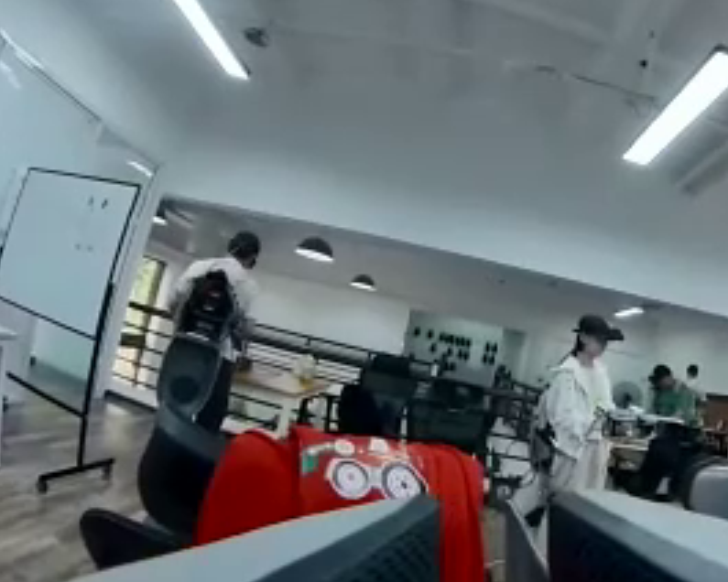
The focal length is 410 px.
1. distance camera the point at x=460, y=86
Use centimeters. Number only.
389.6
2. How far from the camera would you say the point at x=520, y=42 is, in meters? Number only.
3.038
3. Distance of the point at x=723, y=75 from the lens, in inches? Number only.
56.0
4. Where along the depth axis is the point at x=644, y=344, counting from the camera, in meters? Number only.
5.074
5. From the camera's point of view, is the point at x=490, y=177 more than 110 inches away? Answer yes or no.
Yes
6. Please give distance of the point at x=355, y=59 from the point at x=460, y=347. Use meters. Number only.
3.984
